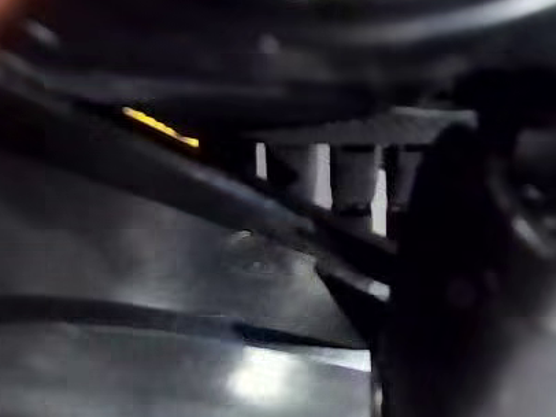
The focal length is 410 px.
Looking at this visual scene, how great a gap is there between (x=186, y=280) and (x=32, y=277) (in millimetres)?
25

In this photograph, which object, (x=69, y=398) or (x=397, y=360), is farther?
(x=69, y=398)

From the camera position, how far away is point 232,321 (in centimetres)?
8.4

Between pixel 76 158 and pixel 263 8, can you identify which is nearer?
pixel 263 8

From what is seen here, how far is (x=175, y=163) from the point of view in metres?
0.068

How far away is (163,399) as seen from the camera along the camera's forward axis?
8.5cm

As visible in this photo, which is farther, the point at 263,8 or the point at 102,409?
the point at 102,409

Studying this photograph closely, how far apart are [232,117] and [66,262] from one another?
0.132 feet

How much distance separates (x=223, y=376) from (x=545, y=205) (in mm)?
71

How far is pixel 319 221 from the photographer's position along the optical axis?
72 millimetres

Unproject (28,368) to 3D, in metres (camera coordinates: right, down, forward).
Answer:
(-0.045, 0.029, 0.079)

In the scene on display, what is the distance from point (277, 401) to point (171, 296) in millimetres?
34

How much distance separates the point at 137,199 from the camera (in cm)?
7.4

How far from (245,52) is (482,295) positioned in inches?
1.46

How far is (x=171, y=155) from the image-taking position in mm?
68

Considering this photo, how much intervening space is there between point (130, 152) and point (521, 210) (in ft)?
0.182

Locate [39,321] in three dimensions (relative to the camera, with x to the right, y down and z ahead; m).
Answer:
(-0.042, 0.020, 0.078)

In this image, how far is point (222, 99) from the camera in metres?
0.054

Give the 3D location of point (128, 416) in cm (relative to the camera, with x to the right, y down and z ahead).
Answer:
(-3.0, 4.2, 8.4)

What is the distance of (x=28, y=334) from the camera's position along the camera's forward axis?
7.8cm

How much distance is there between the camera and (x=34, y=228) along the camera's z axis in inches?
2.86
